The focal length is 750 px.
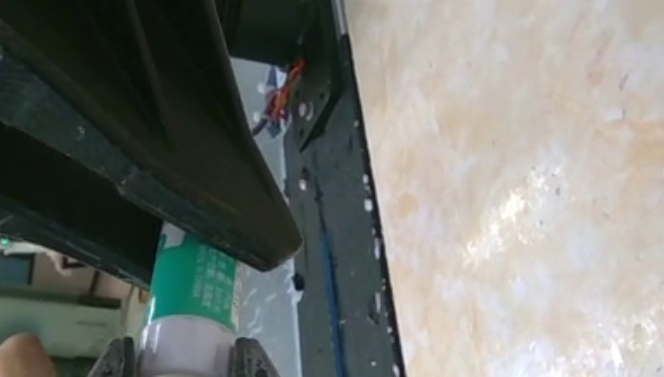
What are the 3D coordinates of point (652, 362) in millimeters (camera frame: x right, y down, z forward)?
(99, 55, 248)

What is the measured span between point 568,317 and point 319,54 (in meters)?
0.323

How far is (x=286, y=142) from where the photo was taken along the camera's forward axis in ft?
1.997

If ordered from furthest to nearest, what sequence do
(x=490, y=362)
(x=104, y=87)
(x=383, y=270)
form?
1. (x=383, y=270)
2. (x=490, y=362)
3. (x=104, y=87)

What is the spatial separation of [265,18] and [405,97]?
0.578 feet

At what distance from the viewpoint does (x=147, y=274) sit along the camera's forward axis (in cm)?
16.1

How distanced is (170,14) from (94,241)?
51mm

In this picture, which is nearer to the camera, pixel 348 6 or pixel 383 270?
pixel 383 270

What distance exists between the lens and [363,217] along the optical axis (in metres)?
0.463

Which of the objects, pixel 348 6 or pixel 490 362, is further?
pixel 348 6

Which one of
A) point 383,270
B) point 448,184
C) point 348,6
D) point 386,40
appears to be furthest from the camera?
point 348,6

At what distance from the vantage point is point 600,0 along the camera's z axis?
0.300 metres

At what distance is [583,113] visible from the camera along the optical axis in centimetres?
29.8

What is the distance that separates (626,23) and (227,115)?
180mm

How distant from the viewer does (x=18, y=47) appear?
0.114m

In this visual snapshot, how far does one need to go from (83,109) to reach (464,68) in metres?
0.285

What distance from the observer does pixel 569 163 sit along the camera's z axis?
0.301 m

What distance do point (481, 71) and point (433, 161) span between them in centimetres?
5.3

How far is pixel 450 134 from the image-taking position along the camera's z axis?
387 mm

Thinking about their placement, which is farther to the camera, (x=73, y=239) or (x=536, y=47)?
(x=536, y=47)

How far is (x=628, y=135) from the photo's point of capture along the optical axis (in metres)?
0.275

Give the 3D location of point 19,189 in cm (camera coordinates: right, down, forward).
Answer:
(-6.4, 0.0, 14.6)

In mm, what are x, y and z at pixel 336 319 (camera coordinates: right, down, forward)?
(1, 83, 475)
